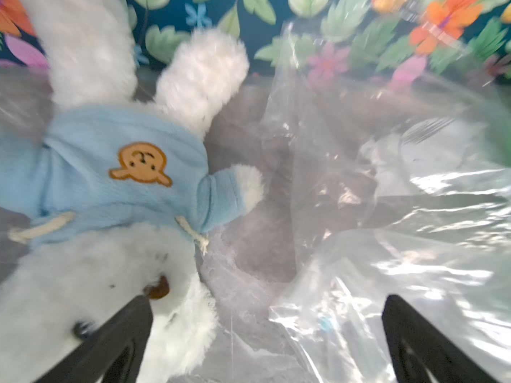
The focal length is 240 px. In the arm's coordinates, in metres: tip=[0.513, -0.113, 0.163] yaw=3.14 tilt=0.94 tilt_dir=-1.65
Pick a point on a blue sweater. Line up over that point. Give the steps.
Blue sweater: at (105, 177)
Going straight down, the gripper lands at: (257, 303)
Error right in the picture: about -0.107 m
Error up in the picture: about 0.072 m
Picture right, in the arm's axes = (cos(yaw), sin(yaw)) = (cos(3.14), sin(3.14)) = (-1.000, 0.002)
Picture up, in the arm's axes = (-sin(yaw), cos(yaw)) = (-0.002, -1.000)
Move = error right * picture right + error up * picture up = -0.107 * (-1.000, 0.002) + 0.072 * (-0.002, -1.000) = (0.107, -0.072) m
Target = tip + move = (0.513, -0.113) + (0.107, -0.072) = (0.620, -0.185) m
Distance to move = sqrt(0.107^2 + (-0.072)^2) = 0.129 m
Lined up before the move (within 0.02 m)? 0.129 >= 0.02, so no
